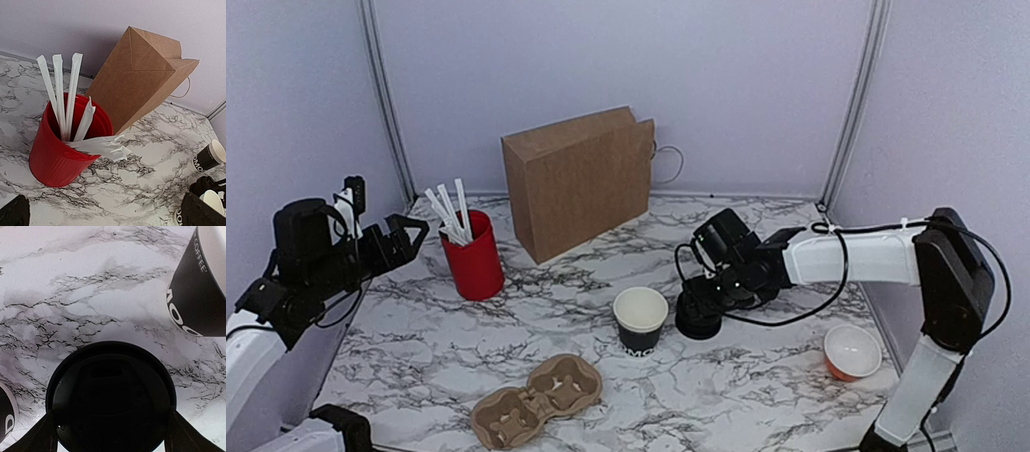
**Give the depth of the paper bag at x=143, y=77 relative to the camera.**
The paper bag at x=143, y=77 appears at a camera distance of 0.31m.

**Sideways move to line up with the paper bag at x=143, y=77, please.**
Lining my fingers up with the paper bag at x=143, y=77 takes a sideways move of 0.07m right.

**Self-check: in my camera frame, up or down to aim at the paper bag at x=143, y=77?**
In the gripper's camera frame, the direction toward the paper bag at x=143, y=77 is up.

